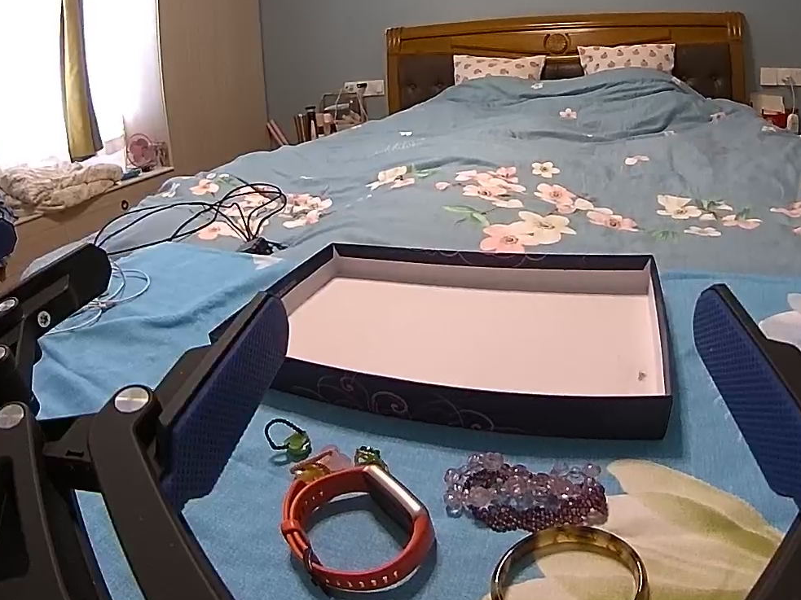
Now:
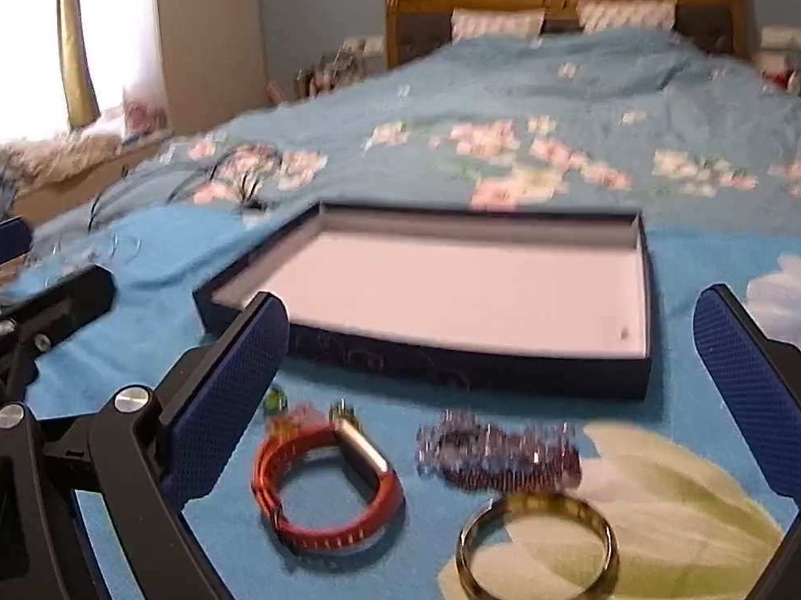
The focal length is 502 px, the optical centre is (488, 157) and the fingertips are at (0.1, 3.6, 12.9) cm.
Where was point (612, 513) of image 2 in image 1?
[639, 546]
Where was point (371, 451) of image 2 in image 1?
[400, 491]
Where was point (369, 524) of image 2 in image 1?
[403, 564]
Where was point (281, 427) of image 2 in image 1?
[307, 469]
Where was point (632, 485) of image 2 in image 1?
[658, 519]
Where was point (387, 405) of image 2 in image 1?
[413, 448]
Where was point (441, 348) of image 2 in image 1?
[462, 388]
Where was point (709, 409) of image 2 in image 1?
[727, 444]
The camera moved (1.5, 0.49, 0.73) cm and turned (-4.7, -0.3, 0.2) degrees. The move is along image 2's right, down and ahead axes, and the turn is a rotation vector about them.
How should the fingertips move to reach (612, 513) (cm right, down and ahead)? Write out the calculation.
In image 1: (639, 546)
Lens distortion: too large to triangulate
Estimated depth ≈ 16.4 cm
Right of the camera ≈ 5.1 cm
Down from the camera ≈ 14.7 cm
From the fingertips = (right, down, depth) - fingertips = (5.1, 14.7, 16.4) - (0.1, 3.6, 12.9) = (5.0, 11.1, 3.5) cm
Between the fingers? no
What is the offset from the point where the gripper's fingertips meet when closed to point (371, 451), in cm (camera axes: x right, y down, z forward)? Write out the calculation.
In image 1: (400, 491)
Lens distortion: too large to triangulate
Estimated depth ≈ 19.2 cm
Right of the camera ≈ -5.2 cm
Down from the camera ≈ 13.2 cm
From the fingertips = (right, down, depth) - fingertips = (-5.2, 13.2, 19.2) - (0.1, 3.6, 12.9) = (-5.3, 9.6, 6.3) cm
Between the fingers? no
